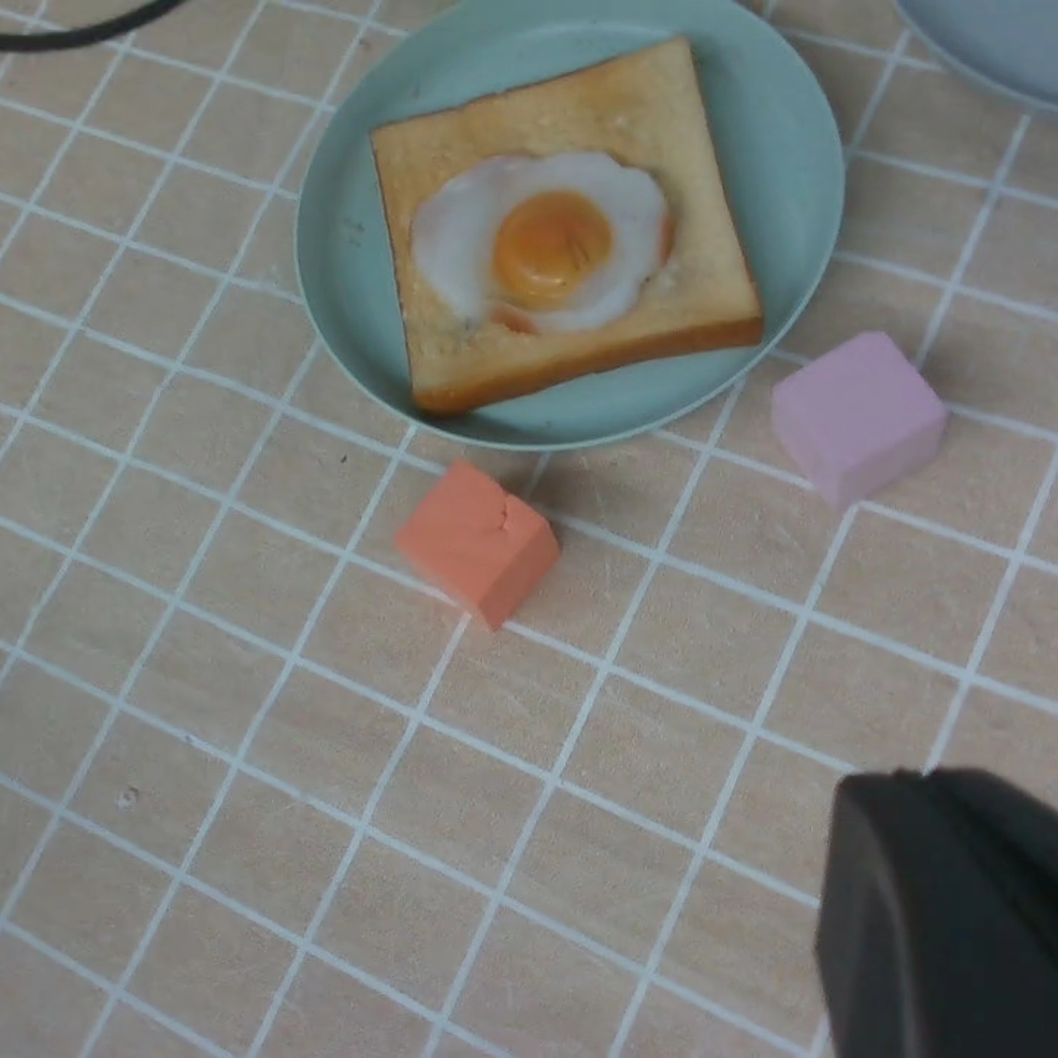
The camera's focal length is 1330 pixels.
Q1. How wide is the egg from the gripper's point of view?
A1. Looks like 86 mm.

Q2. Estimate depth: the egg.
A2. The depth is 438 mm.

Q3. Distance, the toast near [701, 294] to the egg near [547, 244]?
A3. About 53 mm apart.

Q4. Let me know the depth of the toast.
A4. Roughly 429 mm.

